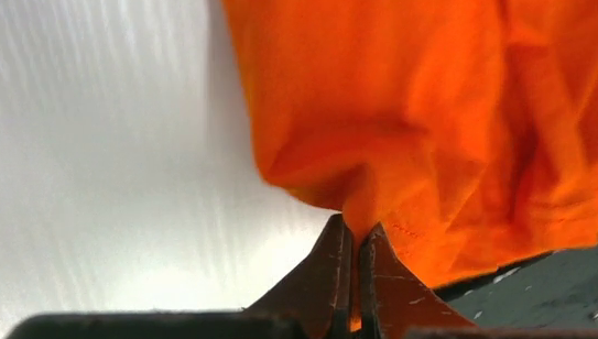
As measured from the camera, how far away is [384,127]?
0.167 meters

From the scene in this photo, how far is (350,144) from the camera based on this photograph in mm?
157

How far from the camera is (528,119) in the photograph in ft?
0.623

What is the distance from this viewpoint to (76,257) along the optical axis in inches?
6.22

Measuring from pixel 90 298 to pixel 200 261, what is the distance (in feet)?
0.121

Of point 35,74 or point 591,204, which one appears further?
point 591,204

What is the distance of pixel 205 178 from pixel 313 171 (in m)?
0.037

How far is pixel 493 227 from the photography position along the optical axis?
19.5cm

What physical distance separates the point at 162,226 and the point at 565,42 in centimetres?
17.2

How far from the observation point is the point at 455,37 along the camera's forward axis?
0.550ft

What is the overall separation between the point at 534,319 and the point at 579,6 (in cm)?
20.4

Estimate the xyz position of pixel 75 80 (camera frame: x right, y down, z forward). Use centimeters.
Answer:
(-5.9, -2.4, 13.4)

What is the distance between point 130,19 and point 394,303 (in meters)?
0.102

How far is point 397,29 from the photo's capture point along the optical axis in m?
0.158

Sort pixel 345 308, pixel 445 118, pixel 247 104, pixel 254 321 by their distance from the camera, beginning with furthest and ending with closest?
pixel 445 118 → pixel 247 104 → pixel 345 308 → pixel 254 321

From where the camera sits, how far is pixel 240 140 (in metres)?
0.161

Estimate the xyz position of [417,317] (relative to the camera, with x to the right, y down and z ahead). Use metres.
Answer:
(0.019, 0.024, 0.075)

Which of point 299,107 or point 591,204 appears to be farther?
point 591,204

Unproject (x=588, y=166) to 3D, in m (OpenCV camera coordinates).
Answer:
(0.120, -0.001, 0.184)

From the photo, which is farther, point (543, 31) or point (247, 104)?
point (543, 31)

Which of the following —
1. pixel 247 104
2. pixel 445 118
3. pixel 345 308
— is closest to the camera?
pixel 345 308

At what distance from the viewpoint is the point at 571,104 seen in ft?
0.607

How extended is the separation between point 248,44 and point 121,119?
1.67 inches
